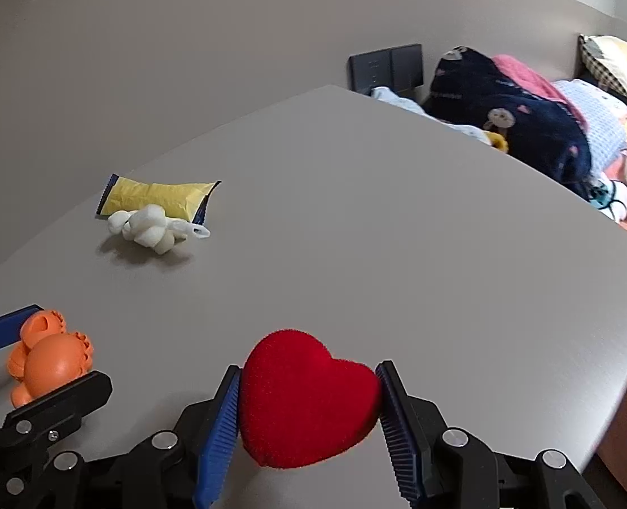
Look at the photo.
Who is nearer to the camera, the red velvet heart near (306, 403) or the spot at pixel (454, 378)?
the red velvet heart near (306, 403)
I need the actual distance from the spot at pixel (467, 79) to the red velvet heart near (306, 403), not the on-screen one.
0.577 m
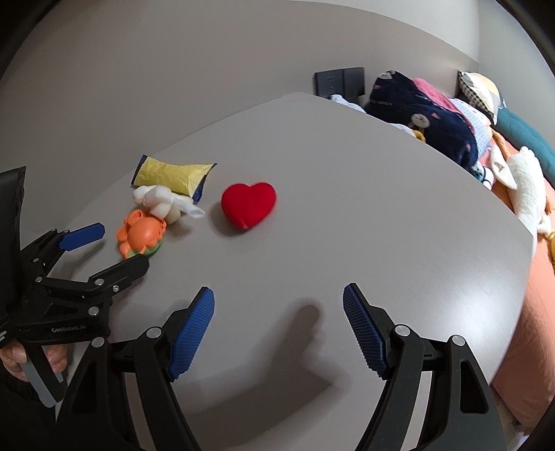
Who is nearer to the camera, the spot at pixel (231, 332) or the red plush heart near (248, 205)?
the spot at pixel (231, 332)
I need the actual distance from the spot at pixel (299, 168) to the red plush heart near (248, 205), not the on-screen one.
0.084 m
